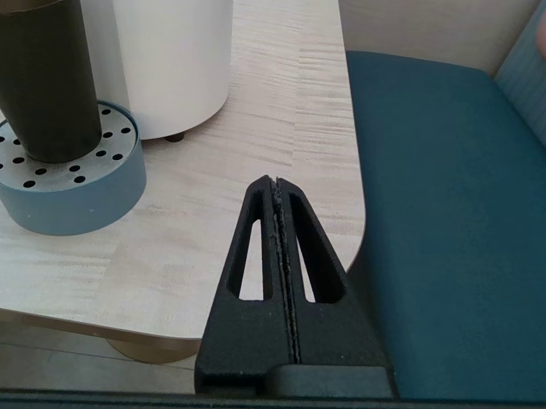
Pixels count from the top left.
| line length the table at <214, 226> to the surface at <530, 66> | 113.7 centimeters |
| the surface at <0, 252> distance from lens | 25.1 centimeters |
| the table at <214, 226> z distance from camera | 29.2 centimeters |
| the surface at <59, 68> depth value | 21.7 centimeters |
| measured depth of the surface at <495, 34> | 118.6 centimeters |
| the surface at <153, 245> camera distance | 27.2 centimeters |
| depth margin the surface at <429, 298> over the surface at <121, 85> | 30.2 centimeters |
